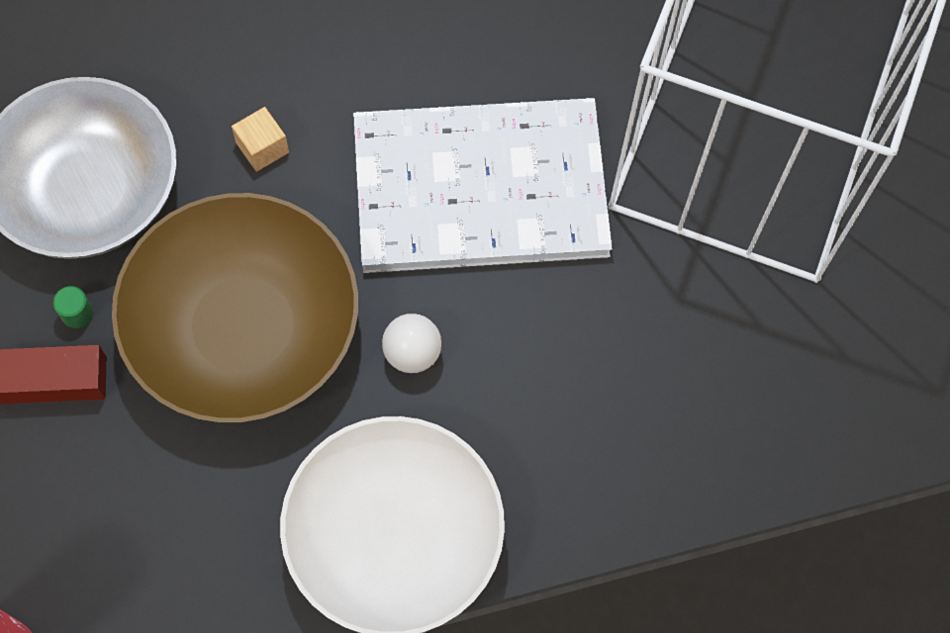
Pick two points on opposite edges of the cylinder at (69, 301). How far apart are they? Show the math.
True size ≈ 3.0 cm
Opposite edges: (61, 288), (85, 325)
Size in pixels = √((85 − 61)² + (325 − 288)²) = 44 px
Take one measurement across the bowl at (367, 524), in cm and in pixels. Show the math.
True size ≈ 14.1 cm
Opposite edges: (281, 524), (503, 524)
Size in pixels = 503 − 281 = 222 px
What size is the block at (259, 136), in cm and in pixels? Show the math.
True size ≈ 3.5 cm
Opposite edges: (248, 117), (273, 160)
Size in pixels = √((273 − 248)² + (160 − 117)²) = 50 px
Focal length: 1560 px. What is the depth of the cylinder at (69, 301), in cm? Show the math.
Distance from the camera = focal length × true size / size in pixels = 1560 × 3.0 / 44 = 106.4 cm
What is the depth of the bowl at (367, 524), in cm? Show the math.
Distance from the camera = focal length × true size / size in pixels = 1560 × 14.1 / 222 = 99.1 cm
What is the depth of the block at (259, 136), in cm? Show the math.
Distance from the camera = focal length × true size / size in pixels = 1560 × 3.5 / 50 = 109.2 cm
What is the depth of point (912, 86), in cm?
91.6
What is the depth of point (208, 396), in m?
1.039
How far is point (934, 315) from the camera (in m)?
1.083
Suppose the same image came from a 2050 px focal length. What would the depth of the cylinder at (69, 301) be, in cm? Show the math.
Distance from the camera = focal length × true size / size in pixels = 2050 × 3.0 / 44 = 139.8 cm
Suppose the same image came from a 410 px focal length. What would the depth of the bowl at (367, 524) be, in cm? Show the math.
Distance from the camera = focal length × true size / size in pixels = 410 × 14.1 / 222 = 26.0 cm
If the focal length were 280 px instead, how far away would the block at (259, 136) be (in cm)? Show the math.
Distance from the camera = focal length × true size / size in pixels = 280 × 3.5 / 50 = 19.6 cm
